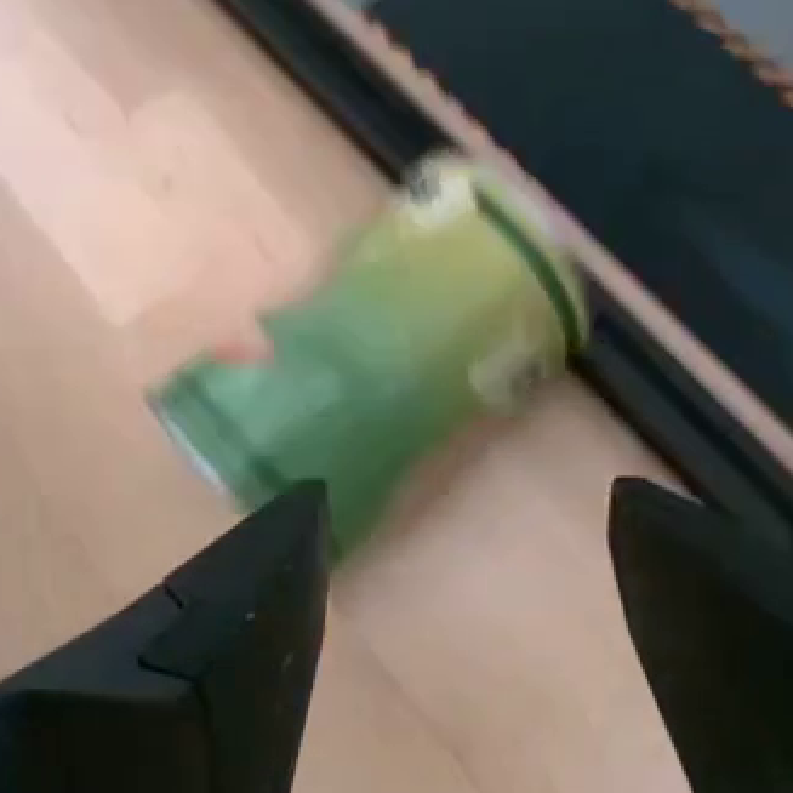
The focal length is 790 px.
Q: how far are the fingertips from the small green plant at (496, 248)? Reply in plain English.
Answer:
This photo doesn't show any small green plant.
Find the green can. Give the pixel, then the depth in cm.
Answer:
(374, 352), 17.7 cm
